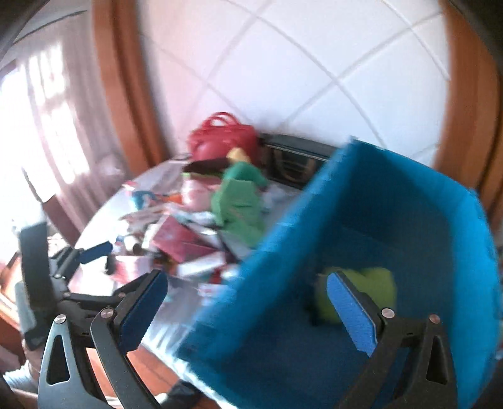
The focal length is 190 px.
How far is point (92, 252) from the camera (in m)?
0.193
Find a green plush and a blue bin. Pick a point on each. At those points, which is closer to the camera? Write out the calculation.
Green plush: at (241, 170), depth ≈ 60.6 cm
Blue bin: at (374, 208), depth ≈ 47.6 cm
Comparison: 47.6 < 60.6
Closer to the camera: blue bin
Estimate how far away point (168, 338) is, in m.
0.378
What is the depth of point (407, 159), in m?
0.344
